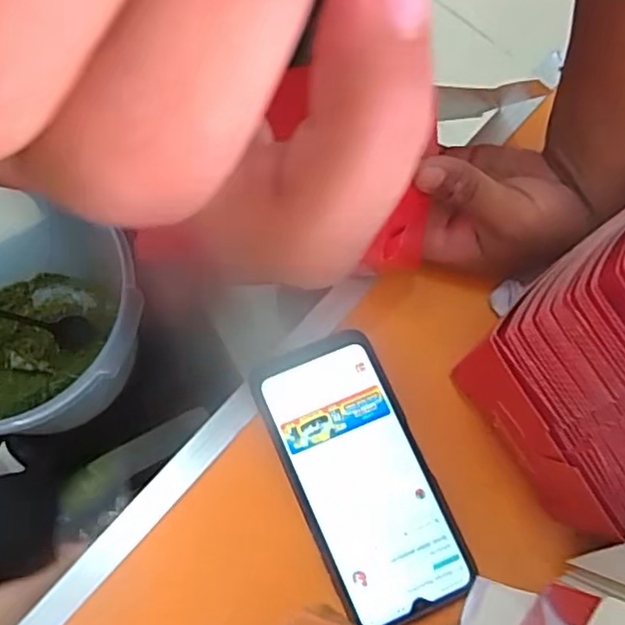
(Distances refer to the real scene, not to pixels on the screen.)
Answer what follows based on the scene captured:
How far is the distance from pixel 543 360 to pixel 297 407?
0.136 meters

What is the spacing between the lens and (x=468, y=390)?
38.8 centimetres

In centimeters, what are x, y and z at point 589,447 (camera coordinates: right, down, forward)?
(13.6, 6.8, 32.9)

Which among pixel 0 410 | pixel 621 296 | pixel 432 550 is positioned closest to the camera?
pixel 621 296

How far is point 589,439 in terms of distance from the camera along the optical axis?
0.330 meters

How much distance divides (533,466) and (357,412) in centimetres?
10.4

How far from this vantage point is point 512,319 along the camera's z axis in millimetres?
347

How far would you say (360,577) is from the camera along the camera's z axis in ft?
1.155

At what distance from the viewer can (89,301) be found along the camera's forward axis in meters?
0.762

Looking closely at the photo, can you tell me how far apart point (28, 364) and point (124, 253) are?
0.236m

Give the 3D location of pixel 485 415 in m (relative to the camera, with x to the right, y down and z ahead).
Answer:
(0.101, 0.062, 0.388)

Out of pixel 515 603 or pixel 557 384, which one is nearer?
pixel 515 603

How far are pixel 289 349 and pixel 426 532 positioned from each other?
0.134m

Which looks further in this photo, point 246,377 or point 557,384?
point 246,377

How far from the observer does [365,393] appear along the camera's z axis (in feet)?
1.264

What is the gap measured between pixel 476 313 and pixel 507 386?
0.082 metres

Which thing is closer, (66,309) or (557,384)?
(557,384)

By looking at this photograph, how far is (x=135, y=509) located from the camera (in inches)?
14.09

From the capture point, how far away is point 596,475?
32.7 centimetres

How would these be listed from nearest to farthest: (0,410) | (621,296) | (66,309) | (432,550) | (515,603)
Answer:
(515,603), (621,296), (432,550), (0,410), (66,309)

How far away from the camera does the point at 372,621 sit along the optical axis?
1.132 feet

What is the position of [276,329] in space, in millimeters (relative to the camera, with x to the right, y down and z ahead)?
(-25, 12, 407)

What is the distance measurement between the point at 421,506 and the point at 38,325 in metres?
0.537
